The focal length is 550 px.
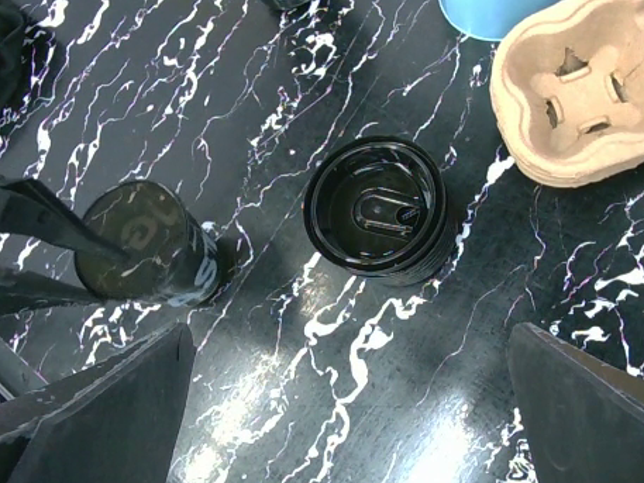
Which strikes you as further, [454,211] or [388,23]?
[388,23]

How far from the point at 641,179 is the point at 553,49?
113 mm

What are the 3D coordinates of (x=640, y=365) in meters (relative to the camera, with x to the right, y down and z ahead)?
(0.212, 0.082, 0.350)

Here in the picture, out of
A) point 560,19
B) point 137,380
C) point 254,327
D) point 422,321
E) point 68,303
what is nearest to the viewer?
point 137,380

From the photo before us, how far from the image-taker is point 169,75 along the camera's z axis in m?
0.530

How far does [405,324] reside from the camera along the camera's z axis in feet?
1.335

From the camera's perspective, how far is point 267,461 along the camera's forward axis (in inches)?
16.48

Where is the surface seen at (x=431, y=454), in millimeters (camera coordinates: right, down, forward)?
(78, 151, 381)

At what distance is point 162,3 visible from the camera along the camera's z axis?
1.812 ft

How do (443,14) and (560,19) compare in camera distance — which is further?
(443,14)

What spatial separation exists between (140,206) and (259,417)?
0.600 ft

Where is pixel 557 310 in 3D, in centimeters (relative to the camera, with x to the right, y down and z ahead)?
(16.5, 4.8, 37.5)

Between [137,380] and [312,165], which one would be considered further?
[312,165]

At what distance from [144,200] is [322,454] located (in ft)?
0.739

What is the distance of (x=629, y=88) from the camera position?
347mm

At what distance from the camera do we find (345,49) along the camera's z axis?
1.558ft

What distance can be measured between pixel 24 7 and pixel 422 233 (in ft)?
1.743

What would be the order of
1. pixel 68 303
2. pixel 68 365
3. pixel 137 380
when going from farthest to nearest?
pixel 68 365 > pixel 68 303 > pixel 137 380

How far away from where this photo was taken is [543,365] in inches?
4.70

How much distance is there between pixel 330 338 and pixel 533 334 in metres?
0.303

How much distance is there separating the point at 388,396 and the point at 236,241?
0.589ft

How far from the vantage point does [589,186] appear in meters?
0.386

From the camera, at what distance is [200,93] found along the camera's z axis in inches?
20.22
